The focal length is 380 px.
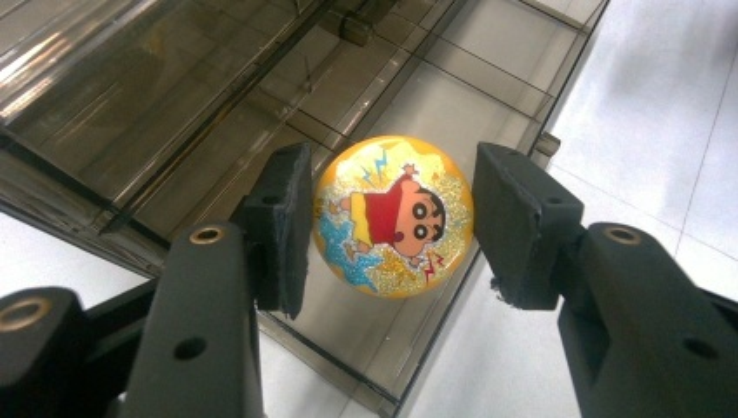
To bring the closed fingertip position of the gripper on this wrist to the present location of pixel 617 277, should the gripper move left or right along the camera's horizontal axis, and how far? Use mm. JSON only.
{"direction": "right", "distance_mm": 34}

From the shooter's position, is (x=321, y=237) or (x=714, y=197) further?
(x=714, y=197)

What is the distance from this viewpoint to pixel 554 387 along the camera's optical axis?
0.142 meters

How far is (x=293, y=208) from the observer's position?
0.254 feet

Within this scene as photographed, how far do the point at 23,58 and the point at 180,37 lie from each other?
2.8cm

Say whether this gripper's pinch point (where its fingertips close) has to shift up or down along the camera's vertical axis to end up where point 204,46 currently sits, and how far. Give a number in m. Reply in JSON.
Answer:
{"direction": "up", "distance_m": 0.033}

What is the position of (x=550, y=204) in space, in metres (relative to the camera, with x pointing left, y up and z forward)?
(-0.034, 0.001, 0.071)

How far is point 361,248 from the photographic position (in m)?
0.091

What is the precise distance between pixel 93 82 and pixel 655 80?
0.823 feet

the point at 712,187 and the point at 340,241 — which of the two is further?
the point at 712,187

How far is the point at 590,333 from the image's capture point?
0.067 meters

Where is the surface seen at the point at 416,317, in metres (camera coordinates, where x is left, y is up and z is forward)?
(-0.019, -0.043, 0.149)

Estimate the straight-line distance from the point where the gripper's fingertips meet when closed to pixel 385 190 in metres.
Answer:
0.017

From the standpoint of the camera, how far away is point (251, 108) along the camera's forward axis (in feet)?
0.377

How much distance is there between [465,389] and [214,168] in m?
0.118

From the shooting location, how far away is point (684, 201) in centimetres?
17.6

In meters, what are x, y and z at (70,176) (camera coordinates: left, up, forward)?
(0.058, 0.006, 0.072)

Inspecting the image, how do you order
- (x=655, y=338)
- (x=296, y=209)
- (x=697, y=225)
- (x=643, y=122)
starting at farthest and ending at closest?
(x=643, y=122), (x=697, y=225), (x=296, y=209), (x=655, y=338)

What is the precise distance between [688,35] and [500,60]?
119 millimetres

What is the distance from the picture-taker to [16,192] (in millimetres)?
64

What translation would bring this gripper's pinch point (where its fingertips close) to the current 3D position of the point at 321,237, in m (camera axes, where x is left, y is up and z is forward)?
(0.017, -0.012, -0.014)

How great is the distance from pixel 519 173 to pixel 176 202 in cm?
9.0

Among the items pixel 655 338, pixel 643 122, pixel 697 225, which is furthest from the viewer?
pixel 643 122

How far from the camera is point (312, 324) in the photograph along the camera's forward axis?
0.146 metres

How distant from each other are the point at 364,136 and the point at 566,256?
0.401ft

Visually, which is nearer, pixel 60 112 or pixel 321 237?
pixel 60 112

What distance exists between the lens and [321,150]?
17.3 cm
